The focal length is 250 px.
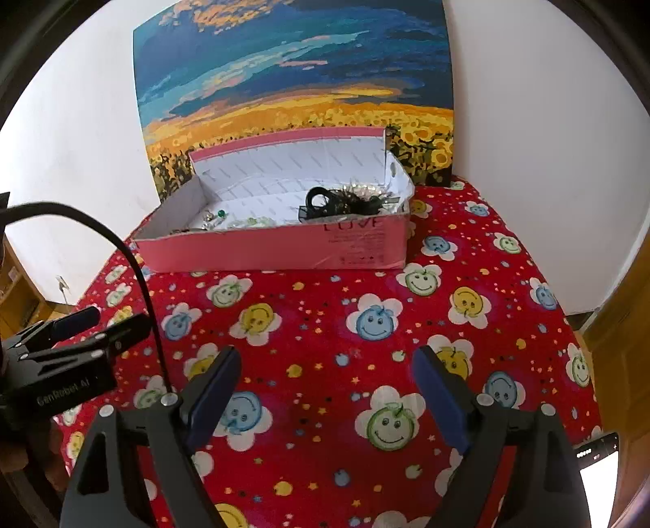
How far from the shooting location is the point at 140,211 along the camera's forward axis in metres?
0.463

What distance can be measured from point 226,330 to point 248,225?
14.3 centimetres

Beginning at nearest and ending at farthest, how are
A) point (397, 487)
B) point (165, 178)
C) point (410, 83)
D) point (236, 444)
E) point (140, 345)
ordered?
1. point (397, 487)
2. point (236, 444)
3. point (140, 345)
4. point (410, 83)
5. point (165, 178)

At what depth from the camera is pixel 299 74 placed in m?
0.247

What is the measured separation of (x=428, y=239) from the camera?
23.3 cm

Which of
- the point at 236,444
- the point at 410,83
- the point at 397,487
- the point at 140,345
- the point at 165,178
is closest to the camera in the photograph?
the point at 397,487

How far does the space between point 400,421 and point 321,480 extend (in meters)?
0.055

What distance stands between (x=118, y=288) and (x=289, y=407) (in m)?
0.266

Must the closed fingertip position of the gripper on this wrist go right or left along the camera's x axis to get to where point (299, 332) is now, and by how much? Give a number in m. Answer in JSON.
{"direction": "left", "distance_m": 0.020}

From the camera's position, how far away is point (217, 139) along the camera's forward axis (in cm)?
30.9

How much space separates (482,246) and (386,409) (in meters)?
0.189

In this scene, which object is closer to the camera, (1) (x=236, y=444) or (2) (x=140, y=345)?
(1) (x=236, y=444)

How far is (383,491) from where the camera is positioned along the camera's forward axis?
0.297 ft

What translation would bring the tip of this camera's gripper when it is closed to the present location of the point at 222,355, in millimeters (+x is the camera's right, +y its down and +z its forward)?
(-45, -5, -33)

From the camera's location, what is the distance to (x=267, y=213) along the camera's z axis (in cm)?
29.3

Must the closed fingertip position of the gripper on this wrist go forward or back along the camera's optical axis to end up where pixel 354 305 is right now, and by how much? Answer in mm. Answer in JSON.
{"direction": "forward", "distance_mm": 55}

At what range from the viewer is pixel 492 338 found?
5.74 inches

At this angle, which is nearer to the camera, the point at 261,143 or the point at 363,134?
the point at 363,134

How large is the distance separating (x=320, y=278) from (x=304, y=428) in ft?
0.393

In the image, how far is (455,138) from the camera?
0.318 meters

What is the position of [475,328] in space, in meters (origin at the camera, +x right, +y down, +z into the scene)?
(0.108, 0.034, 0.154)

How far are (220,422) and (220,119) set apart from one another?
378 mm

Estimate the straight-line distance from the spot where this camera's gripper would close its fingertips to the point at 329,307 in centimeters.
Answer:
5.9

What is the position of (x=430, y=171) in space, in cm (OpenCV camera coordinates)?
(15.3, -16.1, 31.6)

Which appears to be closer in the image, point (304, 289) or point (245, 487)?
point (245, 487)

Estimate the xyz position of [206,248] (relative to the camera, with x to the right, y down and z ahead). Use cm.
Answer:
(-10.8, -3.0, 20.4)

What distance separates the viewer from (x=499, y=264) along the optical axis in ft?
0.643
